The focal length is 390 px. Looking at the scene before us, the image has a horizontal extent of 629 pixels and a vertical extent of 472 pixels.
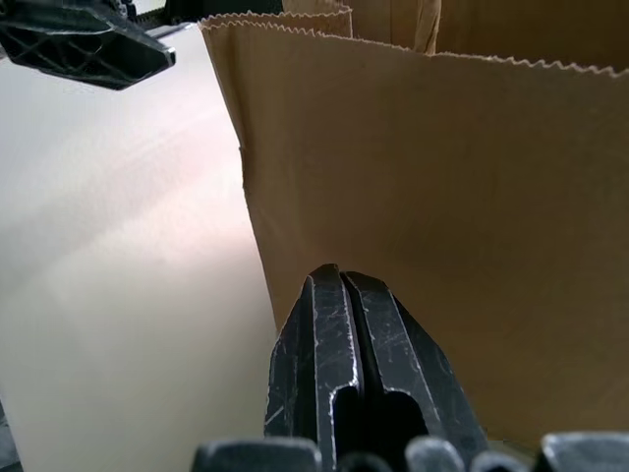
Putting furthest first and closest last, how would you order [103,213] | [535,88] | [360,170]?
[103,213] → [360,170] → [535,88]

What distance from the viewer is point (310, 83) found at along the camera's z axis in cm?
8.5

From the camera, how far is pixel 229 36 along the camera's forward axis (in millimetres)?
94

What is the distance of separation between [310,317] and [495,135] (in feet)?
0.15

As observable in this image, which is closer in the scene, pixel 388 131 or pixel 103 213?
pixel 388 131

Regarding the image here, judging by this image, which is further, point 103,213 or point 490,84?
point 103,213

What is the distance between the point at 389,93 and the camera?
0.07 meters

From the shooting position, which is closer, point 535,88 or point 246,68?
point 535,88

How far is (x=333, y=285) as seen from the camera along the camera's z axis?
7.7 centimetres

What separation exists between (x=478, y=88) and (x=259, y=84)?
5.4cm

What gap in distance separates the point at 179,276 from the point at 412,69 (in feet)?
0.61

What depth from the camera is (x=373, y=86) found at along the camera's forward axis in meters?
0.07

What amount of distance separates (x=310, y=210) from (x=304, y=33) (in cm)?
4.7

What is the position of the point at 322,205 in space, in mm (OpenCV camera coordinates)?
(4, -8, 105)

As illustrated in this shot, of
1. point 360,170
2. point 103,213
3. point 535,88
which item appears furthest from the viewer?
point 103,213

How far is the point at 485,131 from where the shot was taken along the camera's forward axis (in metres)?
0.07

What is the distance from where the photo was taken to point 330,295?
7.4cm

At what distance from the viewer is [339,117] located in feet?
0.28

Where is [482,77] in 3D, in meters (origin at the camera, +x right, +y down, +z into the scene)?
(0.028, -0.026, 0.062)

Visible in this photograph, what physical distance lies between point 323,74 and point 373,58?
13 mm

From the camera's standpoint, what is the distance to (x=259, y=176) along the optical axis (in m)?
0.12

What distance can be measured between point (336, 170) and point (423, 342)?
1.82 inches

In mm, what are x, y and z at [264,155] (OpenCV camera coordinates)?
(-13, -23, 114)
